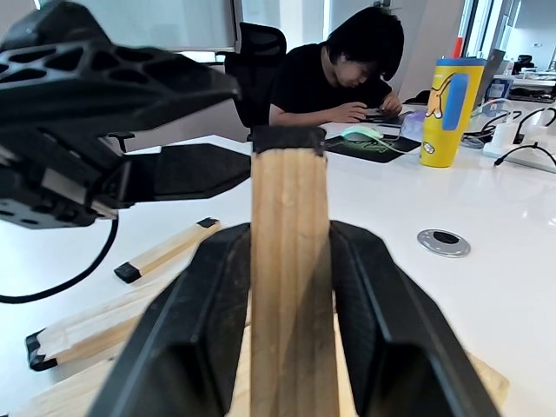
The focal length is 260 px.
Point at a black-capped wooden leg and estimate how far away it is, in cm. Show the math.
Position in the image: (293, 287)
Opposite edges: (251, 271), (330, 271)
Span in pixels = 330 - 251 = 79 px
Actual span ~ 2.6 cm
Distance from the camera = focal length * actual span / span in pixels = 260 * 2.6 / 79 = 8.6 cm
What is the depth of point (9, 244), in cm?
35.4
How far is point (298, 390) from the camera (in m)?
0.079
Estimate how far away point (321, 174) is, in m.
0.095
